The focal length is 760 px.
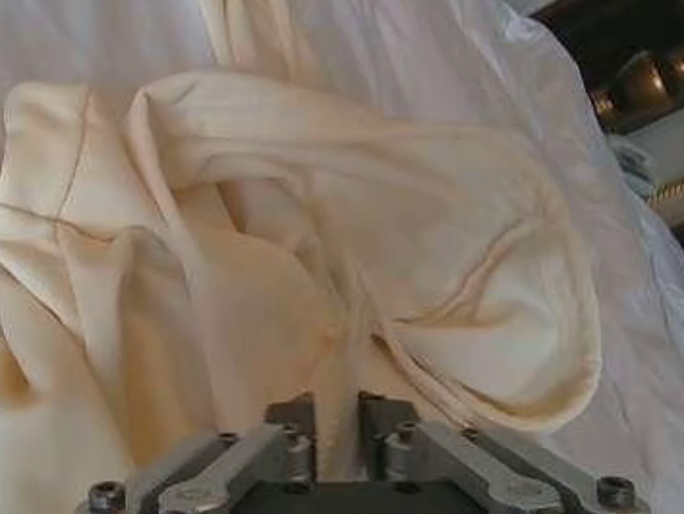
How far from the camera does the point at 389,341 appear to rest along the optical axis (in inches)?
12.60

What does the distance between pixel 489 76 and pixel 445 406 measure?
85.2cm

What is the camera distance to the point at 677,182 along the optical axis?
8.269 feet

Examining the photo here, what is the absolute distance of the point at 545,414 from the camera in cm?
32.2

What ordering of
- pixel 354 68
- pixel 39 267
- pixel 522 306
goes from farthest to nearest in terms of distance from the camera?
1. pixel 354 68
2. pixel 522 306
3. pixel 39 267

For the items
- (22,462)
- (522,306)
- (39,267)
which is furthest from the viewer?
(522,306)

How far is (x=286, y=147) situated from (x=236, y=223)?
3.6cm

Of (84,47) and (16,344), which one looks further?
(84,47)

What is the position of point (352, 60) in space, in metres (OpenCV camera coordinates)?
(0.008, -0.148, 0.573)

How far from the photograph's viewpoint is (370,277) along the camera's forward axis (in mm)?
319

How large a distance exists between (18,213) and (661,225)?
2.028 meters

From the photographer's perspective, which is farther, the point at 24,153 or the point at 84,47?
the point at 84,47

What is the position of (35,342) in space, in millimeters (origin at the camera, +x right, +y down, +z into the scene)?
(-78, 22, 190)

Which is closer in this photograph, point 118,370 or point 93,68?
point 118,370

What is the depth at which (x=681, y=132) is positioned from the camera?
8.759 ft

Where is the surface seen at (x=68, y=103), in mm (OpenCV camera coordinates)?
(-84, -47, 228)

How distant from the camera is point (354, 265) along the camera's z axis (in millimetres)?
314

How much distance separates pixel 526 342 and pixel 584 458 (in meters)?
0.348

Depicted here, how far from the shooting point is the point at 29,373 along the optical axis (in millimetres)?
183

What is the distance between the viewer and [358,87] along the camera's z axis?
569 mm

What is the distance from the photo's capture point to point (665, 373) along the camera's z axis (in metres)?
0.943

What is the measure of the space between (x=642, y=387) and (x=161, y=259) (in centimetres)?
79.6

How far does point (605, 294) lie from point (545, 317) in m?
0.734
